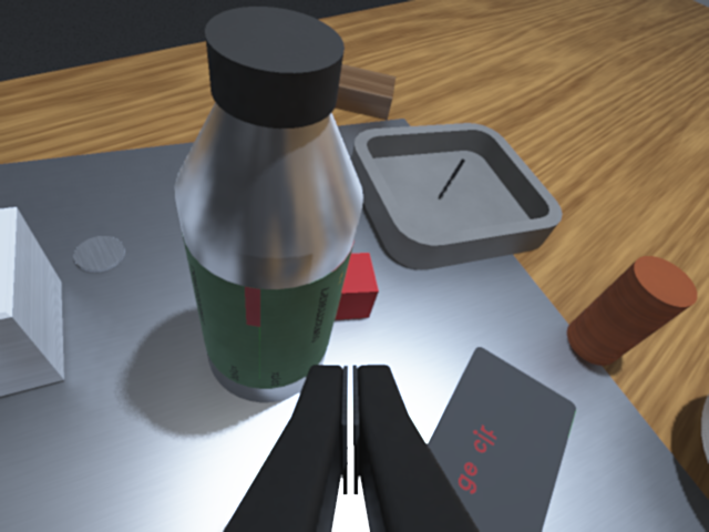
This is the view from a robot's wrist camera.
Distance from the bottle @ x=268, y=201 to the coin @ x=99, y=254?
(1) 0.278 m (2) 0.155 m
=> 2
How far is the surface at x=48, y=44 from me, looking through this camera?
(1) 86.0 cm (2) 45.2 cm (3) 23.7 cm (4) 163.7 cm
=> 4
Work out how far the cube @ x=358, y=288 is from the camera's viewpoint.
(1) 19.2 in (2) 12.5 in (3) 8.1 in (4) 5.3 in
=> 3
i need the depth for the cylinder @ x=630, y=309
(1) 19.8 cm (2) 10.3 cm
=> 1
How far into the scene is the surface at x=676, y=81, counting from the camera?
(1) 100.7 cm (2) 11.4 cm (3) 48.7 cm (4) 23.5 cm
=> 3
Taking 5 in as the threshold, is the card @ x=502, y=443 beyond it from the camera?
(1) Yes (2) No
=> 1
